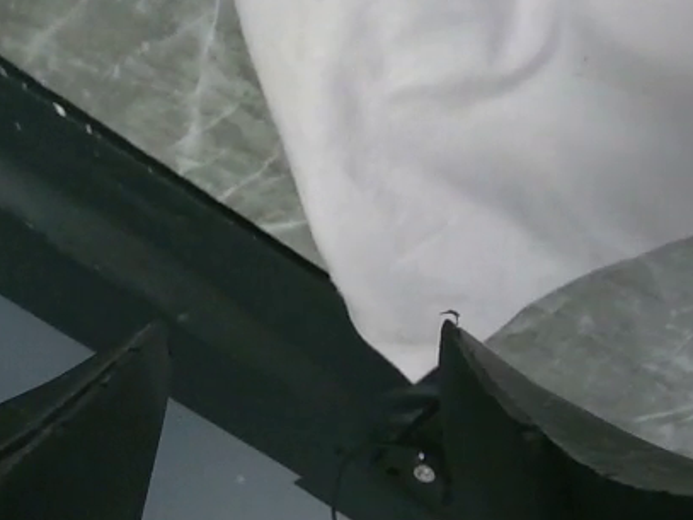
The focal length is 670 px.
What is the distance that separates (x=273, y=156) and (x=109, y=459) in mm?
158

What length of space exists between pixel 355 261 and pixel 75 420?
16.6 cm

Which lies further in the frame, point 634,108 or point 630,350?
point 630,350

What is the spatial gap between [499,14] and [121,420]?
0.157 m

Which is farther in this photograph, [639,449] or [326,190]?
[326,190]

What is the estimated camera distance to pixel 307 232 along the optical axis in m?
0.263

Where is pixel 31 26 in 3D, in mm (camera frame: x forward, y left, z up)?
(240, 116, 86)

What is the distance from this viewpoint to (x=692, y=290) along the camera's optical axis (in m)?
0.239

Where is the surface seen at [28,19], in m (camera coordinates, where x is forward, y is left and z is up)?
(0.238, 0.116, 0.088)

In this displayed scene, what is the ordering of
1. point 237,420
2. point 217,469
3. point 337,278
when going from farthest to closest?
point 217,469, point 237,420, point 337,278

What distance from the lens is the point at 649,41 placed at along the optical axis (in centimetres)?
19.6

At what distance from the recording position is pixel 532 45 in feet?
0.669

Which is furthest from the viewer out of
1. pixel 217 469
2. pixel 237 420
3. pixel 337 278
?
pixel 217 469

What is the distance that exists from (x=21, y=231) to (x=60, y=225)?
22 millimetres

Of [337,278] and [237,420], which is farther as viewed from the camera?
[237,420]

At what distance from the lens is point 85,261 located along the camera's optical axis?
0.296 meters

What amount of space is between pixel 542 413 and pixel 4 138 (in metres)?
0.252

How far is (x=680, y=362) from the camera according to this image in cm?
25.7

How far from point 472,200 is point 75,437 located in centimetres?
17.4

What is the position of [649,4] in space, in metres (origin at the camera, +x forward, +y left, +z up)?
(0.190, -0.086, 0.072)

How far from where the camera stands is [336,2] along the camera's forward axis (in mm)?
187

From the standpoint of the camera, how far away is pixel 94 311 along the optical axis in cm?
31.2

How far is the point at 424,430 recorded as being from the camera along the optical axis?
304 mm
